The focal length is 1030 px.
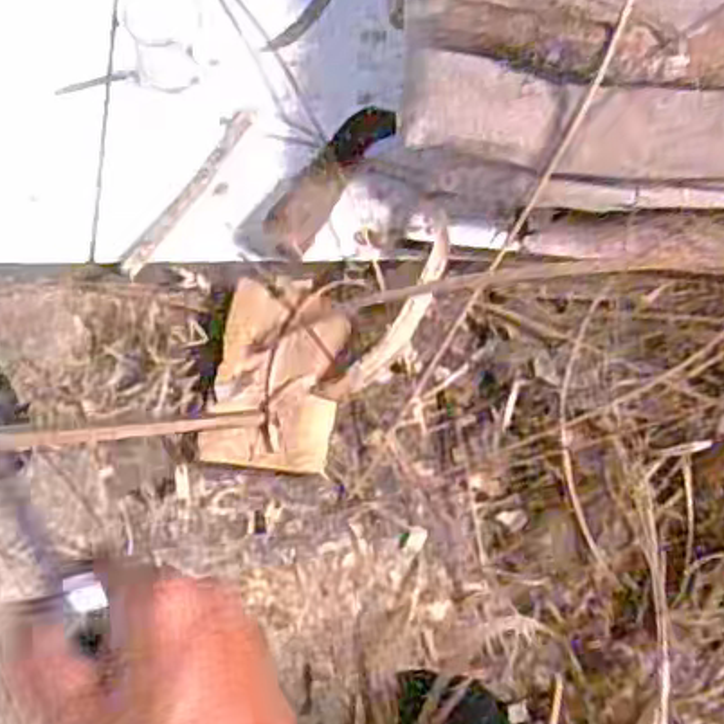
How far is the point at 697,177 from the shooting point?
833mm

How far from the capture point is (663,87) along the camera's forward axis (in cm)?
80.1

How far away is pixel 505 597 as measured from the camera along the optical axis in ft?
2.909

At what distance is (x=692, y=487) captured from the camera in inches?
32.89

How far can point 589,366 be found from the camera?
907 millimetres

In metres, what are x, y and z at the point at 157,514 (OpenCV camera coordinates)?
(-0.178, 0.131, 0.921)

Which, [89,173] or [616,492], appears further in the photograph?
[89,173]

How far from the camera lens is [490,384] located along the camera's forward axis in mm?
925

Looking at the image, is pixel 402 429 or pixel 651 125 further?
pixel 402 429

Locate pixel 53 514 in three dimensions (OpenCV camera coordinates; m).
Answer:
(-0.267, 0.130, 0.918)

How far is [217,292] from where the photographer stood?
0.955 meters

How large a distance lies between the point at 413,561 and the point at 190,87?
0.494m

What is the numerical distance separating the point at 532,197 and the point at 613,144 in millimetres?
79

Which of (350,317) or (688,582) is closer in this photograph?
(688,582)

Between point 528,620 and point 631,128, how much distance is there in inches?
16.16

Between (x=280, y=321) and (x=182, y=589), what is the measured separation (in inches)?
21.68

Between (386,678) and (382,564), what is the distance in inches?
3.57

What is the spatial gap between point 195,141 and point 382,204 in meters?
0.194

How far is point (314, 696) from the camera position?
2.910ft

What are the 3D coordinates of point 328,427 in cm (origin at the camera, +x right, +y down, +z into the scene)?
(-2.9, 5.6, 91.5)

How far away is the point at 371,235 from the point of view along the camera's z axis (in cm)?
94.1
